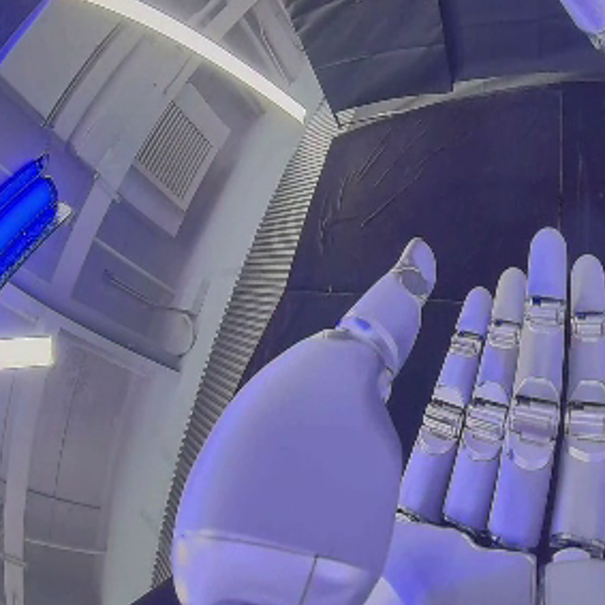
Okay, pixel [176, 249] versus pixel [396, 99]: which one's closer to the camera?
Pixel [396, 99].
Okay, pixel [484, 150] versus pixel [227, 253]: which one's closer to the camera?
Pixel [484, 150].
Okay, pixel [394, 163] versus pixel [197, 302]: which one's closer to the camera?
Pixel [394, 163].
Estimate the camera's range to pixel [467, 140]. Answer in m. Roughly is fine.
0.9 meters.
